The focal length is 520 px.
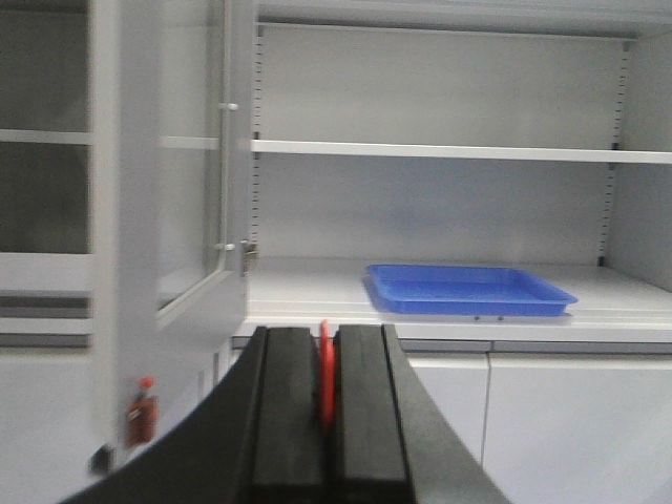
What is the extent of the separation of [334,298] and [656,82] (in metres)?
0.845

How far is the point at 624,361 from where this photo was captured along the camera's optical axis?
86.1 centimetres

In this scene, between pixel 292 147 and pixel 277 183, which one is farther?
pixel 277 183

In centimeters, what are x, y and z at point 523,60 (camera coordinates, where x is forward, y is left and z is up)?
(121.5, -47.0, 39.7)

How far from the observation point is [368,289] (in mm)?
1002

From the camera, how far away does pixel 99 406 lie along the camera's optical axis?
0.395 meters

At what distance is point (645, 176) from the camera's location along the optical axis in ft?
3.777

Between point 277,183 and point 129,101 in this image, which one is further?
point 277,183

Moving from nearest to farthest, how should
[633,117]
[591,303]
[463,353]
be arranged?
[463,353] → [591,303] → [633,117]

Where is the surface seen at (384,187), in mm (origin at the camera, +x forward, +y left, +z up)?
(1244, -150, 103)

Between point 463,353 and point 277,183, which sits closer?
point 463,353

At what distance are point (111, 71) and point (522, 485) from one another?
89.7 centimetres

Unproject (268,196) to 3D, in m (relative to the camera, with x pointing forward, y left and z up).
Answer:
(1.238, 0.130, 0.080)

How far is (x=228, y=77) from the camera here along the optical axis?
0.704 meters

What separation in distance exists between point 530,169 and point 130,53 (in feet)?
3.508

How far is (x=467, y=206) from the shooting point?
1.258 metres

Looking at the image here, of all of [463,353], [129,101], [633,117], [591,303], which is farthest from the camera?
[633,117]

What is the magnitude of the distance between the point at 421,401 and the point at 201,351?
55.5cm

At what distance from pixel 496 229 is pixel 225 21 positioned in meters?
0.844

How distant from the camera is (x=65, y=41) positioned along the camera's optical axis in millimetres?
1101

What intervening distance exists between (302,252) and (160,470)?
47.01 inches

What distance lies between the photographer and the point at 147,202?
433mm

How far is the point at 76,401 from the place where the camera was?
777mm
